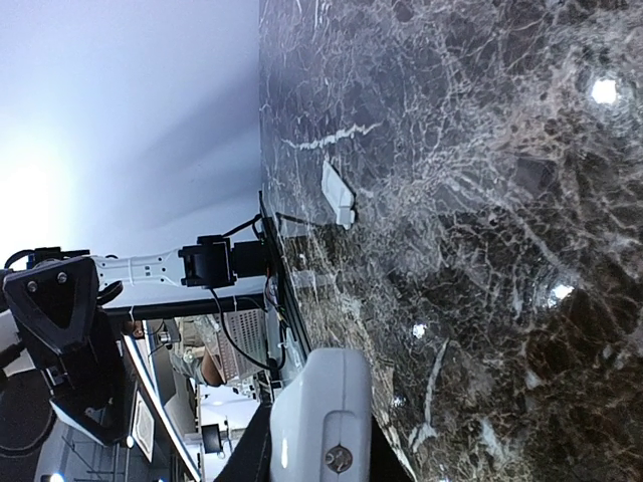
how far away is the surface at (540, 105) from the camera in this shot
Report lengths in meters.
0.064 meters.
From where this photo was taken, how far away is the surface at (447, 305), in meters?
0.113 meters.
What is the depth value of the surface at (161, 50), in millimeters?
563 millimeters.
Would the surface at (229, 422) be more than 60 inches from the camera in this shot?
Yes.
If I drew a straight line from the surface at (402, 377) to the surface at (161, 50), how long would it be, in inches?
27.3 inches.
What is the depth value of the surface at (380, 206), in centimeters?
15.9 centimeters.
